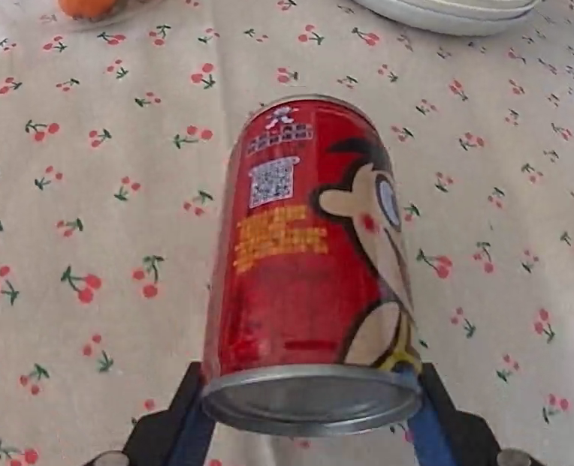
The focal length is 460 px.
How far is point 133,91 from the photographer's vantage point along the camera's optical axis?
219mm

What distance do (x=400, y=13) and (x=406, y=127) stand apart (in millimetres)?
86

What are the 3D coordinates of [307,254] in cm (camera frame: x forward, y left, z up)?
(9.2, -0.4, -0.4)

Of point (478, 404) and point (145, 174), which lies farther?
point (145, 174)

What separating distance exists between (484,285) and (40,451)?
201 mm

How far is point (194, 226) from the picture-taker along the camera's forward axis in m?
0.19

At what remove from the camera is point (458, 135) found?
24.5 centimetres

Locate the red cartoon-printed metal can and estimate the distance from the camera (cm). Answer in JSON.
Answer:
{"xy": [315, 267], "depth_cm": 9.1}

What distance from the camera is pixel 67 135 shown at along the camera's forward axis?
202mm

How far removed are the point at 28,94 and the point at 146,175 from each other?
90 mm

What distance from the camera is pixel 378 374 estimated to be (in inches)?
3.25

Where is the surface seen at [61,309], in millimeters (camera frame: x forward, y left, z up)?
(165, 89, -29)

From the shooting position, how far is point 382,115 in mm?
237

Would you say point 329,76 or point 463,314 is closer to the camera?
point 463,314

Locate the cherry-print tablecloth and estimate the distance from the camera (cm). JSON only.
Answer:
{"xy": [28, 253], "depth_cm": 17.3}

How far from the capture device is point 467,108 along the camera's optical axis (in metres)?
0.26

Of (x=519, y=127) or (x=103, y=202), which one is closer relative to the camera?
(x=103, y=202)

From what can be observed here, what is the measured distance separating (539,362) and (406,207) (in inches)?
3.87

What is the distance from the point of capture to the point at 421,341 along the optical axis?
0.600 ft
